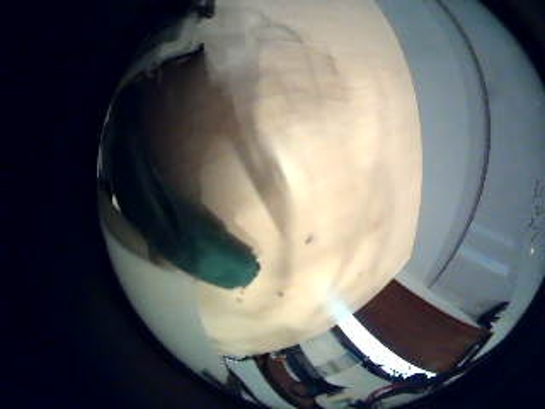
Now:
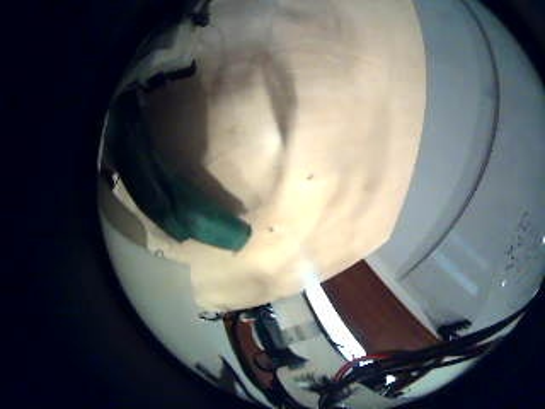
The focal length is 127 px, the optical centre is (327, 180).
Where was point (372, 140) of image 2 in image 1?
[371, 175]
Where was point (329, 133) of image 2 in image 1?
[320, 186]
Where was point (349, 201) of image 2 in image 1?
[361, 244]
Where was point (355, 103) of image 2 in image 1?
[342, 142]
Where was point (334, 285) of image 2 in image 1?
[368, 312]
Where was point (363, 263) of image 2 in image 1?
[394, 282]
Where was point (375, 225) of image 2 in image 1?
[395, 253]
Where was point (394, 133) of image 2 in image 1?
[393, 158]
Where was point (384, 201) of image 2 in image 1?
[398, 228]
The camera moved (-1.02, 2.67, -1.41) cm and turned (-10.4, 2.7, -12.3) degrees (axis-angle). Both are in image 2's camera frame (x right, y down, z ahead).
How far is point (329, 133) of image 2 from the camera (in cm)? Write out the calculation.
Match in image 1: (320, 186)
Lens distortion: small
With the camera's turn undone = (320, 186) rotated by (10.4, -2.7, 12.3) degrees = (315, 161)
Disparity in y = 161 − 133 = 28 px
Pixels from centre = 161 − 180 = -19 px
Depth = (focal length × move down − pixels from centre × move ahead) / disparity = (127 × 2.67 − (-19) × (-1.41)) / 28 = (339.09 − 26.79) / 28 = 312.3 / 28 = 11.2 cm
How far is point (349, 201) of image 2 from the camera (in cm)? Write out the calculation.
Match in image 1: (361, 244)
Lens distortion: too large to triangulate
Depth ≈ 16.1 cm
